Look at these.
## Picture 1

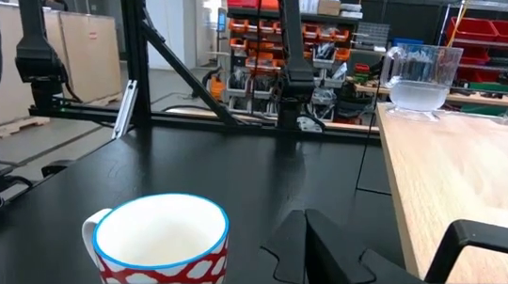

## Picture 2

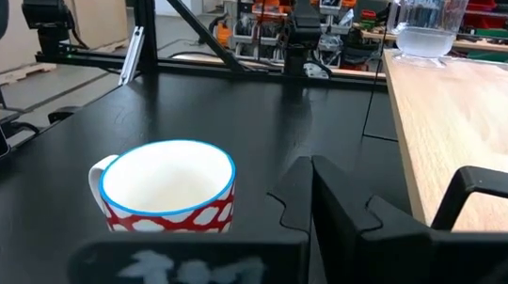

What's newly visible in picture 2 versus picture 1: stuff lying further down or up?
Down.
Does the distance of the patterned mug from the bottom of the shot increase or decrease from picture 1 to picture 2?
Increase.
